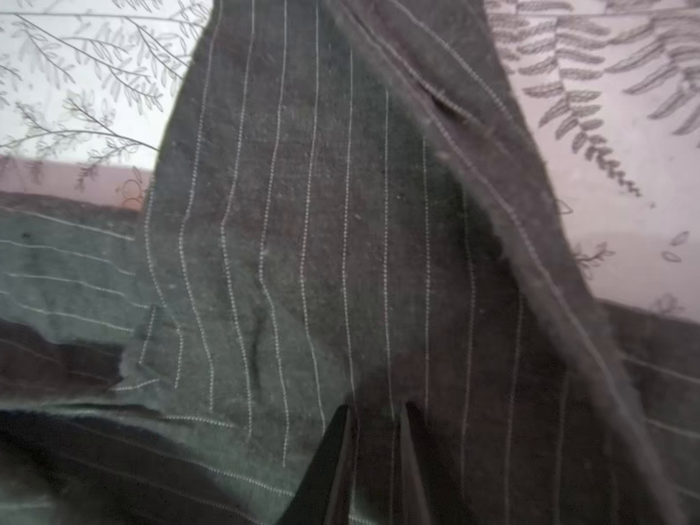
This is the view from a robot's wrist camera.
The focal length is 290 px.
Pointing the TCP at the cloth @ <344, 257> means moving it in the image up.
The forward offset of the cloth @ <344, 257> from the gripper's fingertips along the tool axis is 20 millimetres.
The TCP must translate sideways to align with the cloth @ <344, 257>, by 9 millimetres to the left.
